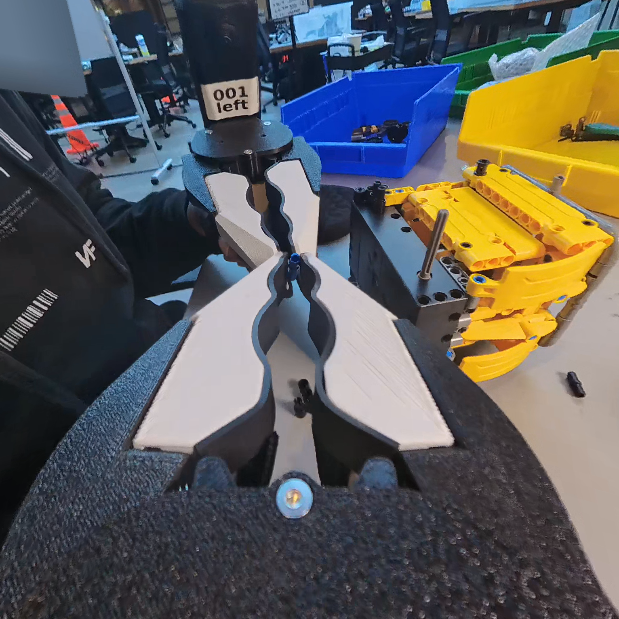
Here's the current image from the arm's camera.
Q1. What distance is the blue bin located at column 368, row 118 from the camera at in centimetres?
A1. 69.2 cm

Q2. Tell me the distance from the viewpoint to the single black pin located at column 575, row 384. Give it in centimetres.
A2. 21.0 cm

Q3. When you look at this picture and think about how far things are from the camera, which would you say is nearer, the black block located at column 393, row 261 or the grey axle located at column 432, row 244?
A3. the grey axle

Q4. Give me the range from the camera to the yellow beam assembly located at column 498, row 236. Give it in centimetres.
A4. 17.0 cm

